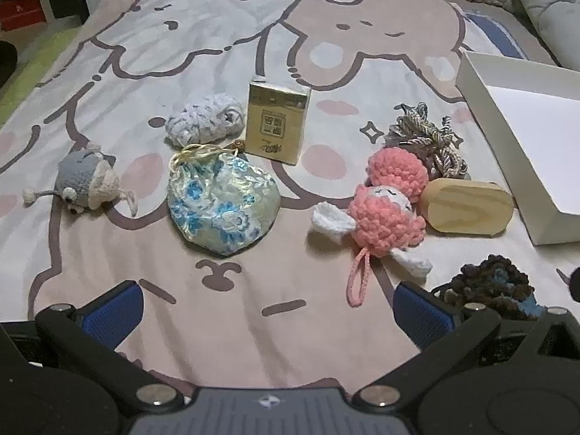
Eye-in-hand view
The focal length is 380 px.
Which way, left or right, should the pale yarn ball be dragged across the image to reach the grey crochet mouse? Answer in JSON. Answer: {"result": "left"}
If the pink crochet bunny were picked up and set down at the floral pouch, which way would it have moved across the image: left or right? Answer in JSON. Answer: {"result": "left"}
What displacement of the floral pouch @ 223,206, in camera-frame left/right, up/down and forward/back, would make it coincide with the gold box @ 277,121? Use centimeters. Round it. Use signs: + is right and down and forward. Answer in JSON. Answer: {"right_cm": 4, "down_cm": -8, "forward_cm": 4}
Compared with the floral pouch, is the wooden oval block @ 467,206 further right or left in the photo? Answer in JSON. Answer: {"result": "right"}
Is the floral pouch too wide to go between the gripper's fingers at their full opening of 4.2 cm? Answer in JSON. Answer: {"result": true}
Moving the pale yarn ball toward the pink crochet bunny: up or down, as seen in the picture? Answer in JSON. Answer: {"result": "down"}
